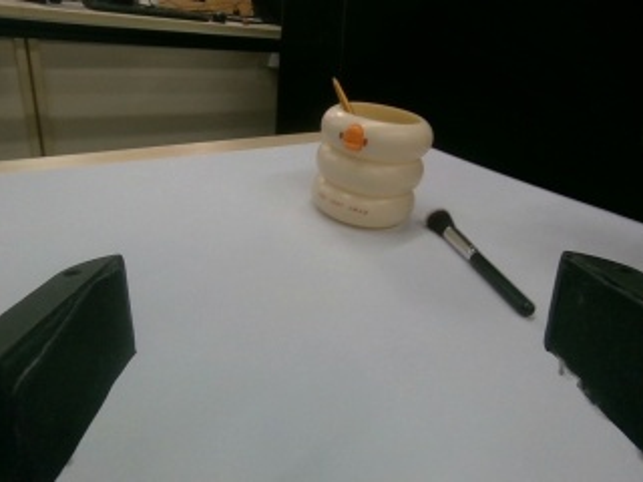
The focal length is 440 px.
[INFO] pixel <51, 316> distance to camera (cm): 6.5
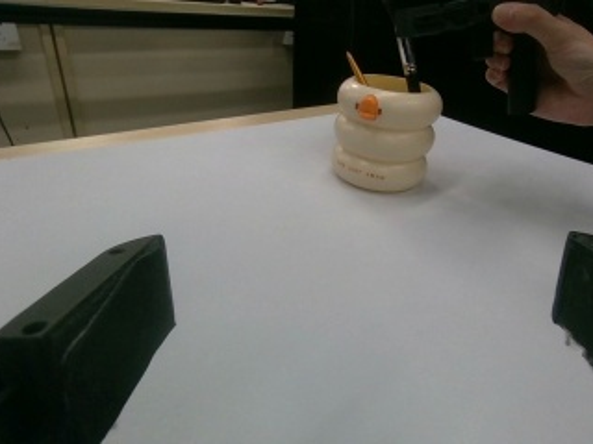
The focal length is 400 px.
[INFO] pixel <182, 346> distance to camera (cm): 22.0
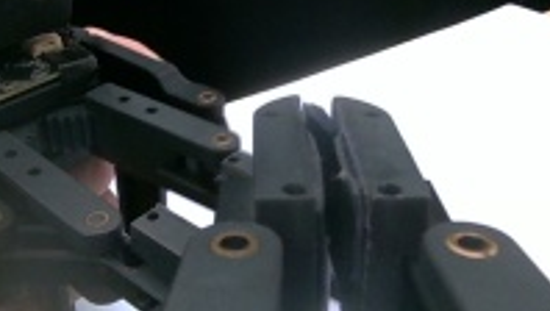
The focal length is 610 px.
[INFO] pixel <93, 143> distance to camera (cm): 18.5
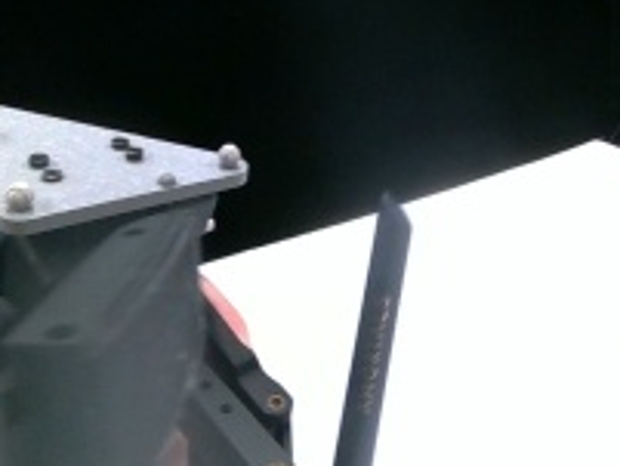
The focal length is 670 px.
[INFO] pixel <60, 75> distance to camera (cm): 119.3
